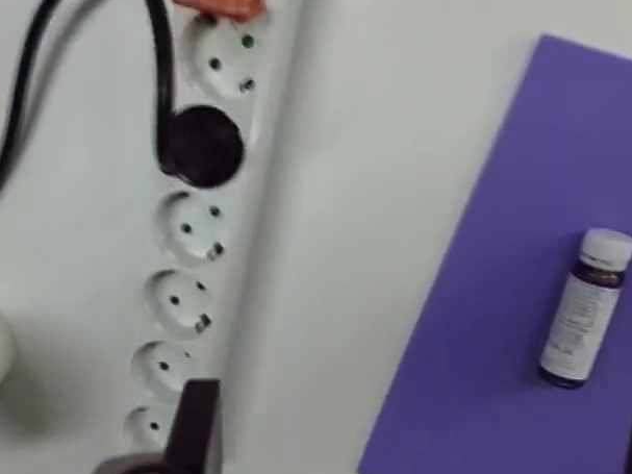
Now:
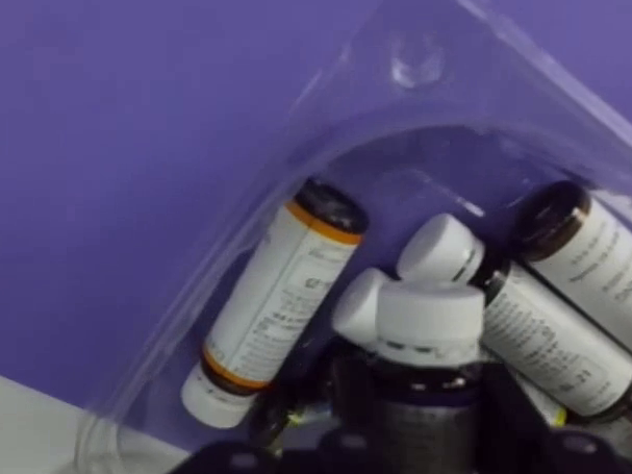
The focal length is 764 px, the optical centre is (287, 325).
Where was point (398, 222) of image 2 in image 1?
out of view
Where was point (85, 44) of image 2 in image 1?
[625, 380]
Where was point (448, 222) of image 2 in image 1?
out of view
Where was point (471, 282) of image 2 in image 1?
out of view
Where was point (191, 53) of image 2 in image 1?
out of view
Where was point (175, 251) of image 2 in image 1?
out of view
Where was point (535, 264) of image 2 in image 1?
out of view
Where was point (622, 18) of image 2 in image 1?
out of view
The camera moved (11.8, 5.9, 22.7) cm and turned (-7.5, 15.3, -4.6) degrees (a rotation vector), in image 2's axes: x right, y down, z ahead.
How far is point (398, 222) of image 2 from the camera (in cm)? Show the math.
Same point in image 1: out of view, so can't triangulate
Estimated depth ≈ 22.5 cm
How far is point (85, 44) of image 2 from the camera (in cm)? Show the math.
Same point in image 1: (625, 380)
Lens distortion: small
With the camera's turn undone = (625, 380) rotated by (7.5, -15.3, 4.6) degrees = (400, 296)
Shift in x = 400 - 85 = 315 px
Pixels from centre = 400 - 287 = 113 px
Depth = (focal length × move right - pixels from centre × move ahead) / shift = (764 × 11.8 - 113 × 22.7) / 315 = (9015.2 - 2565.1) / 315 = 6450.1 / 315 = 20.5 cm
